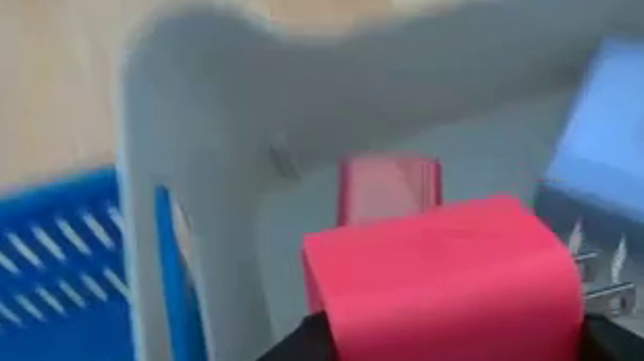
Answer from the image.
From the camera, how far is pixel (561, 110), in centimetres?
Pixel (561, 110) sits about 22.2 cm away.
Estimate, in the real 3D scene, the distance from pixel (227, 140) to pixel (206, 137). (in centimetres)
About 1.0 cm, straight-line.
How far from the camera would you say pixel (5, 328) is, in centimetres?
About 21.7 cm.
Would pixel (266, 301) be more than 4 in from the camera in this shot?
Yes
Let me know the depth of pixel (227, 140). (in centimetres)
I'd estimate 19.7 cm.
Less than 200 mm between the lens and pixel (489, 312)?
Yes
